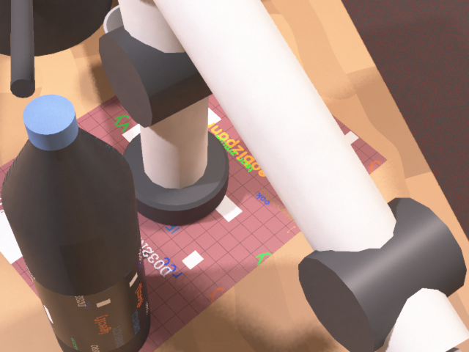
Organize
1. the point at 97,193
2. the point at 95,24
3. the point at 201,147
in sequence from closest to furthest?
1. the point at 97,193
2. the point at 201,147
3. the point at 95,24

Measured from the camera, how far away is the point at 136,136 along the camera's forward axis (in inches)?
30.33

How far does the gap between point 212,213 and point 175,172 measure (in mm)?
73

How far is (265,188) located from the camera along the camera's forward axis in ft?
2.57

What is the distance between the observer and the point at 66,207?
46.1 centimetres

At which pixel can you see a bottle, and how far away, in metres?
[78,231], 0.471 metres

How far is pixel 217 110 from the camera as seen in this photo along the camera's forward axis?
838 millimetres

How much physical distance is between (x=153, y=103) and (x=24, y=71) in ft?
0.52

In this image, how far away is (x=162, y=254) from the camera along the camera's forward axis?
733 mm

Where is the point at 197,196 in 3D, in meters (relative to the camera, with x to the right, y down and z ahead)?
(-0.037, 0.021, 0.731)

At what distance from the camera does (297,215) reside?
53.5 cm

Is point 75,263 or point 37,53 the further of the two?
point 37,53

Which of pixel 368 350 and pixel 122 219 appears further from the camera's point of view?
pixel 368 350

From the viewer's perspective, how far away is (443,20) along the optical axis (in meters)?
2.06

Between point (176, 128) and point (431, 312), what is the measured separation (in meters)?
0.27

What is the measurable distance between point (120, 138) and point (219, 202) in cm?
13.9

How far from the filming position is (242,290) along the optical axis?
28.17 inches

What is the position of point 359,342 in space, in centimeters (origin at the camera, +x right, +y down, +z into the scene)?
(9.0, 12.0, 53.3)
